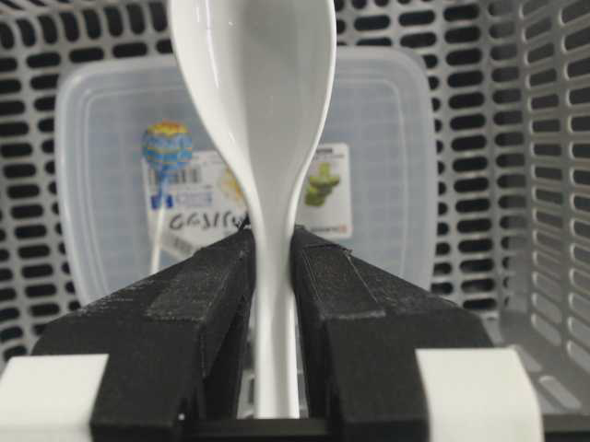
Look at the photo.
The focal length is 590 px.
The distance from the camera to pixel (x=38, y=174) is 41 cm.
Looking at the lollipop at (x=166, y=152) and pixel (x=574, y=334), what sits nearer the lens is the lollipop at (x=166, y=152).
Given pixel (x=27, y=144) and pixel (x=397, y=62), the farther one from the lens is pixel (x=27, y=144).
